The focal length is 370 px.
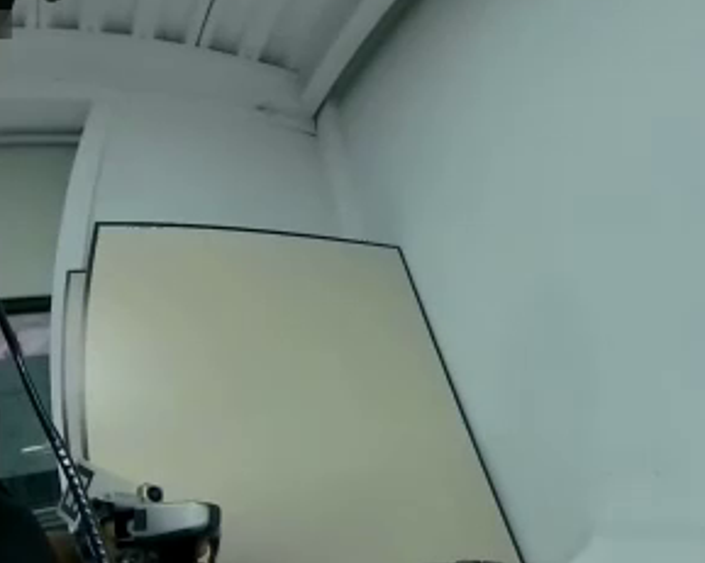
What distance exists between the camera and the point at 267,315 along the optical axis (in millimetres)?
969

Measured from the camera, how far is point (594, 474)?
61.8 cm

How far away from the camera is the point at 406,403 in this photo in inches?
37.24

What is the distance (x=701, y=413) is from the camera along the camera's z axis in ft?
1.450

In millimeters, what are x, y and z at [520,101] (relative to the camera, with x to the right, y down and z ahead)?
(423, -524, 942)

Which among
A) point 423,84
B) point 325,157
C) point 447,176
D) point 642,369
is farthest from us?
point 325,157

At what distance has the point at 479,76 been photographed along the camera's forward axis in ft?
3.610

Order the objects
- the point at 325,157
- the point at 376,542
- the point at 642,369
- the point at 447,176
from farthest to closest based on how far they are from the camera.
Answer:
the point at 325,157
the point at 447,176
the point at 376,542
the point at 642,369

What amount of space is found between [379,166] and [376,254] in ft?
1.467

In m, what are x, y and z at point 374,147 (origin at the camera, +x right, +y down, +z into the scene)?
(0.073, -0.556, 1.578)

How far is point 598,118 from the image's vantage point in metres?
0.728

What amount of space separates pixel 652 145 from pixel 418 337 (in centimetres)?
81.2

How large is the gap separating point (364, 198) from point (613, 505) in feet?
4.669

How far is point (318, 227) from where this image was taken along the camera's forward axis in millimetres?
1696

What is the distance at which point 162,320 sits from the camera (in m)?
0.864

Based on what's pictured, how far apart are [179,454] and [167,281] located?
41.5 cm

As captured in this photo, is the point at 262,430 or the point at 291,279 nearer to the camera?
the point at 262,430

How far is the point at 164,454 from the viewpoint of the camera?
0.683 meters

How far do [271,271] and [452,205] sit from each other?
56.0 centimetres

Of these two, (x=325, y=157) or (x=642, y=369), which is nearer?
(x=642, y=369)

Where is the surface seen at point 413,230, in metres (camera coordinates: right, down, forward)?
(0.202, -0.179, 1.290)

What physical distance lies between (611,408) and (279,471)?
2.410 feet

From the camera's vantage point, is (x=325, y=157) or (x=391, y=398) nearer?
(x=391, y=398)
